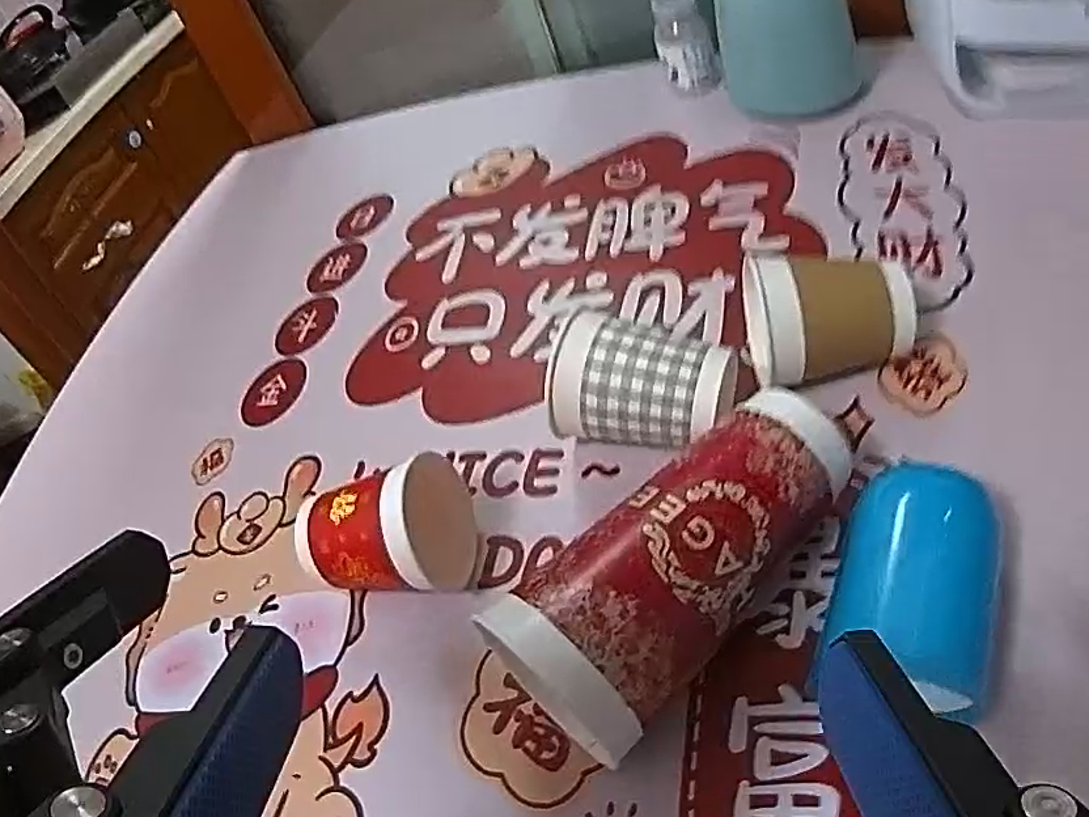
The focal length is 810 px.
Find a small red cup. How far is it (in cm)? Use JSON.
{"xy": [386, 541], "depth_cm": 37.8}
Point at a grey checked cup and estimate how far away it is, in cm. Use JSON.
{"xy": [638, 381], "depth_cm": 39.6}
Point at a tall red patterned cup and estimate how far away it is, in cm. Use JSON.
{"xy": [662, 572], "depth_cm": 30.6}
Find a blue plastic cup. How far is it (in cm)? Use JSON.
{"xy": [918, 587], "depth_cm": 28.4}
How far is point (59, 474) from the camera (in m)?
0.609
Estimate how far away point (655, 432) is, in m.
0.406
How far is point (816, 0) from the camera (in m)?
0.515
